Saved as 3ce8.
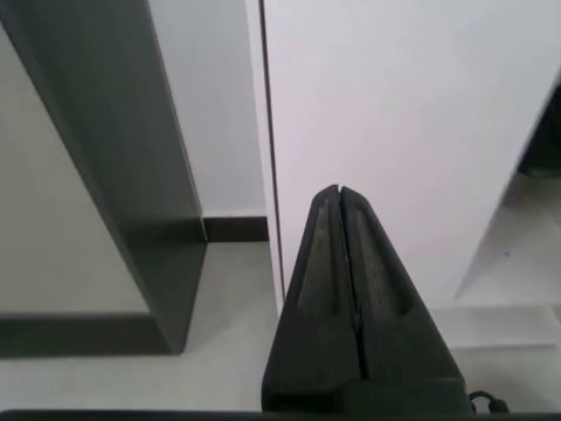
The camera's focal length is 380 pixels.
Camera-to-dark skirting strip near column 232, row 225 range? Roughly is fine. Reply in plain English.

The camera sees the dark skirting strip near column 232, row 225 at a depth of 80 cm.

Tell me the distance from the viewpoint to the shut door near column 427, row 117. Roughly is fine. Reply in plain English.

The distance between the lens and the shut door near column 427, row 117 is 33 cm.

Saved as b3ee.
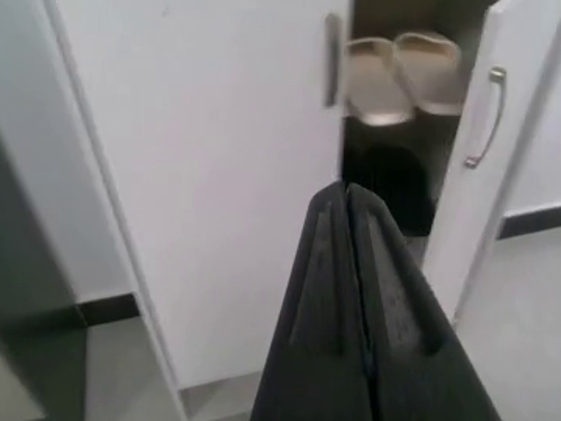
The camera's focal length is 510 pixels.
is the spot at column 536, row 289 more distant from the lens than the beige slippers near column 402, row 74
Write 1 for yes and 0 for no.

1

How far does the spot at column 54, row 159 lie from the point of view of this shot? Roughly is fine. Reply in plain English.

The spot at column 54, row 159 has a depth from the camera of 79 cm.

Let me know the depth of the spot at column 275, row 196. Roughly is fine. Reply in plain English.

Along the camera's viewing axis, the spot at column 275, row 196 is 58 cm out.

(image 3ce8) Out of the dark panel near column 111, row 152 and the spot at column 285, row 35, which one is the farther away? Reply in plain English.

As for the dark panel near column 111, row 152 and the spot at column 285, row 35, the farther away is the dark panel near column 111, row 152.

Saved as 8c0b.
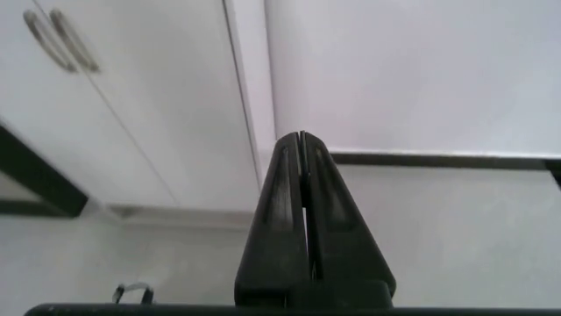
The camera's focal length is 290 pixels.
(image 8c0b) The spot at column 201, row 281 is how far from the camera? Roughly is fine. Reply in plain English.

The spot at column 201, row 281 is at a depth of 84 cm.

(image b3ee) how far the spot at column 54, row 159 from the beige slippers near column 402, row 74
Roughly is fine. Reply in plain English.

Taking depth into account, the spot at column 54, row 159 and the beige slippers near column 402, row 74 are 53 cm apart.

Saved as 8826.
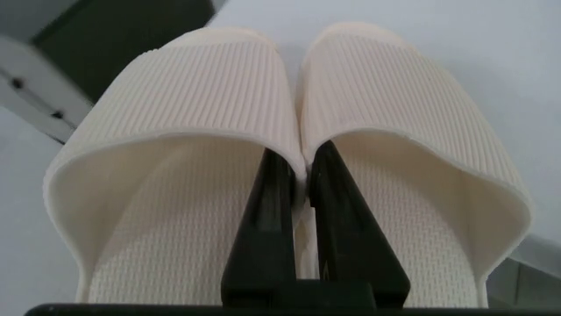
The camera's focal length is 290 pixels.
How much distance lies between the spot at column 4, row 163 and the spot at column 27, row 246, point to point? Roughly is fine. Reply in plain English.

From the spot at column 4, row 163 to the spot at column 27, row 246 it is 43 cm.

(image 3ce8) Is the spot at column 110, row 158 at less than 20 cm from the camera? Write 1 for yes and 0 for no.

0

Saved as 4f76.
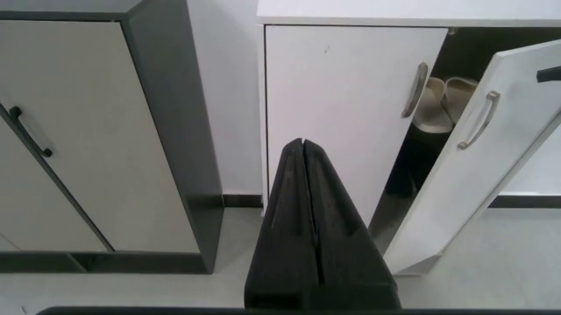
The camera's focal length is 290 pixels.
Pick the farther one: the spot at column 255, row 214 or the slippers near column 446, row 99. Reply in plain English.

From the camera's viewpoint, the farther of the spot at column 255, row 214 and the slippers near column 446, row 99 is the spot at column 255, row 214.

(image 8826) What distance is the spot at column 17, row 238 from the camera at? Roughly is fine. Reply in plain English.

The estimated depth of the spot at column 17, row 238 from the camera is 104 cm.

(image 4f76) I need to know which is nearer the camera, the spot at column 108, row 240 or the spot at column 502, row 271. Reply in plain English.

Of the spot at column 108, row 240 and the spot at column 502, row 271, the camera is closer to the spot at column 108, row 240.

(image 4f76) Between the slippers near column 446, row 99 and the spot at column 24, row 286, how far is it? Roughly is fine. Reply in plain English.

The actual distance between the spot at column 24, row 286 and the slippers near column 446, row 99 is close to 125 cm.

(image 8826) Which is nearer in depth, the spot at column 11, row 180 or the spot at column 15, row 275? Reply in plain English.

When the spot at column 11, row 180 and the spot at column 15, row 275 are compared by distance to the camera, the closer is the spot at column 15, row 275.

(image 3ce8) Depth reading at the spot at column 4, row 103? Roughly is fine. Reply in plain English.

The distance between the lens and the spot at column 4, row 103 is 34 cm.

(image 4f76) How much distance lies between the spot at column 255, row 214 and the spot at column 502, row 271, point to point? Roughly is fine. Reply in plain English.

The segment joining the spot at column 255, row 214 and the spot at column 502, row 271 has a length of 83 cm.

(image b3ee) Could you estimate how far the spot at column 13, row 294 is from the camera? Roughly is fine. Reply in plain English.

The spot at column 13, row 294 appears at a camera distance of 71 cm.

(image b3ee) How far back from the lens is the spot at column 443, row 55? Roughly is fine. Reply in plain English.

Looking through the camera, the spot at column 443, row 55 is about 66 cm away.

